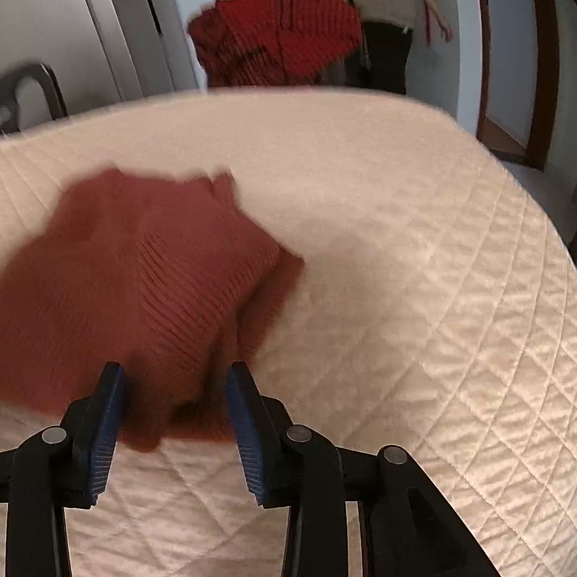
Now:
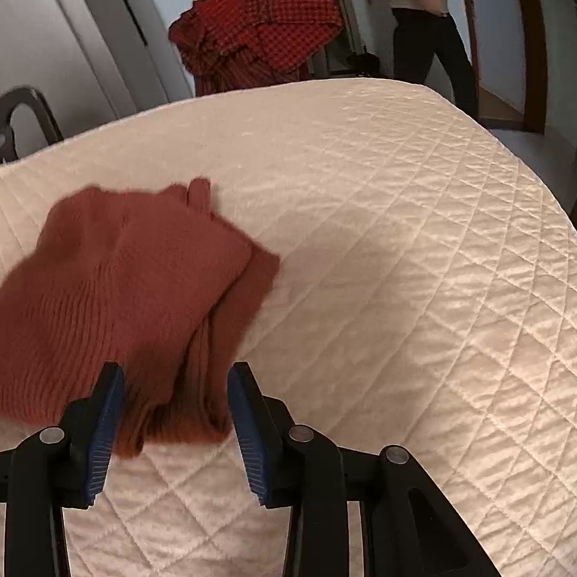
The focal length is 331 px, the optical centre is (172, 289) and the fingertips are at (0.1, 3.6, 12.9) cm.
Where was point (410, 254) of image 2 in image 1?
[426, 271]
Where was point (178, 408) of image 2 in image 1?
[205, 403]
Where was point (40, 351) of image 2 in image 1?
[47, 334]
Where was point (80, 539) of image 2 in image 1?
[86, 538]
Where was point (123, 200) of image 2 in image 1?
[144, 185]
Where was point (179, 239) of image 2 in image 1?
[205, 231]
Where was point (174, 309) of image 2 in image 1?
[199, 301]
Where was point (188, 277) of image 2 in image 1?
[215, 269]
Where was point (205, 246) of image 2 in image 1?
[233, 240]
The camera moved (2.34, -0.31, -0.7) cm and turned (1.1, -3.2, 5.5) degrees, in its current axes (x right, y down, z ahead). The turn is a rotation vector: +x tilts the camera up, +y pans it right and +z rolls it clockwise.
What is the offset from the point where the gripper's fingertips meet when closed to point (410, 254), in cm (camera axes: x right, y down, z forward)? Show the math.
Match in image 1: (426, 271)
Lens distortion: too large to triangulate
Estimated depth ≈ 16.1 cm
Right of the camera ≈ 14.3 cm
Down from the camera ≈ -2.1 cm
Offset = (right, down, depth) - fingertips = (14.3, -2.1, 16.1) - (0.1, 3.6, 12.9) = (14.2, -5.7, 3.2) cm
Between the fingers? no
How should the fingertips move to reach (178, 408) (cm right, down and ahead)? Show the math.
Match in image 1: (205, 403)
Lens distortion: small
With the camera's turn undone = (205, 403) rotated by (-1.1, 3.2, -5.5) degrees = (235, 406)
Disparity in x = 235 - 178 = 57 px
Pixels from centre = 235 - 172 = 63 px
Depth = (focal length * move right - pixels from centre * move ahead) / disparity = (331 * 2.34 - 63 * (-0.7)) / 57 = (774.54 - (-44.1)) / 57 = 818.64 / 57 = 14.4 cm
Right of the camera ≈ 0.2 cm
Down from the camera ≈ 5.4 cm
Offset = (right, down, depth) - fingertips = (0.2, 5.4, 14.4) - (0.1, 3.6, 12.9) = (0.1, 1.8, 1.5) cm
Between the fingers? no
